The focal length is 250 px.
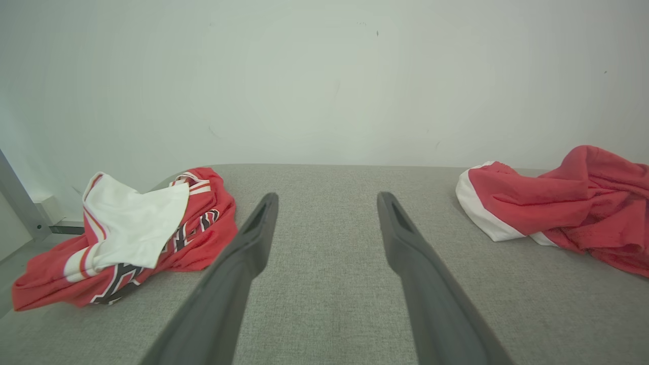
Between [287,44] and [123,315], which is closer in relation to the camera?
[123,315]

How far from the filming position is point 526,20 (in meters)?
0.51

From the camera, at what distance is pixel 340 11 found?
51.3 centimetres

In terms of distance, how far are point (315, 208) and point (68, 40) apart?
739 mm

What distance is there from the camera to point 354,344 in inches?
7.51

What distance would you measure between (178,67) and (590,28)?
955 millimetres

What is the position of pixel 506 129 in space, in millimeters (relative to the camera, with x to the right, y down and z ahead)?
(467, -166, 622)

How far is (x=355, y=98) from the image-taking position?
0.59 m

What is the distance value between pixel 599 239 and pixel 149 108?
864mm

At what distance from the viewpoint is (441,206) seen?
0.34 meters

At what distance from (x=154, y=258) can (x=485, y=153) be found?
2.463 ft

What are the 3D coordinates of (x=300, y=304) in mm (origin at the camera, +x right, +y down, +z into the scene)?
(-23, 100, 218)

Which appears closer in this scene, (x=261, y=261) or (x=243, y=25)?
(x=261, y=261)

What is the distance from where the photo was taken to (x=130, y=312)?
212 millimetres

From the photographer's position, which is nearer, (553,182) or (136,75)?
(553,182)

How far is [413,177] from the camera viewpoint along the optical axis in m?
0.43

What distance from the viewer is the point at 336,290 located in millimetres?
230

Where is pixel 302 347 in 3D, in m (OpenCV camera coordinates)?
(-0.019, 0.122, 0.190)

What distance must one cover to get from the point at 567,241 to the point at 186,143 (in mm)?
777

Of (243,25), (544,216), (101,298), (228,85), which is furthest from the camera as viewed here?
(228,85)

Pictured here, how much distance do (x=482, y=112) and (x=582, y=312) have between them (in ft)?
1.74

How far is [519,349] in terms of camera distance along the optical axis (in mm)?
186

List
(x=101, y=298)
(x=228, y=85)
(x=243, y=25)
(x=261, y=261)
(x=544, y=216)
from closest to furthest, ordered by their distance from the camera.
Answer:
(x=261, y=261) → (x=101, y=298) → (x=544, y=216) → (x=243, y=25) → (x=228, y=85)
